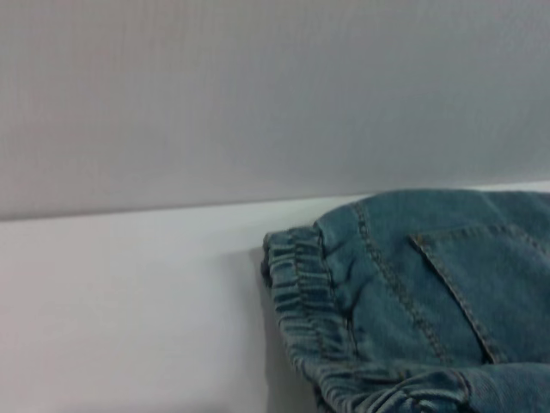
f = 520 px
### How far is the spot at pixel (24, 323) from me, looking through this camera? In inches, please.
~12 inches

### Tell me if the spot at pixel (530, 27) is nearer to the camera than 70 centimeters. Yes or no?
yes

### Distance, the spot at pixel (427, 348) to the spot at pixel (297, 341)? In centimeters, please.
~8 centimeters

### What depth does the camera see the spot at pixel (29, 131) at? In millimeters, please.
~299 millimeters

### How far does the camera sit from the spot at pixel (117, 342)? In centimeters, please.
~30 centimeters

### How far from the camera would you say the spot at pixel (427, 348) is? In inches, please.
~13 inches

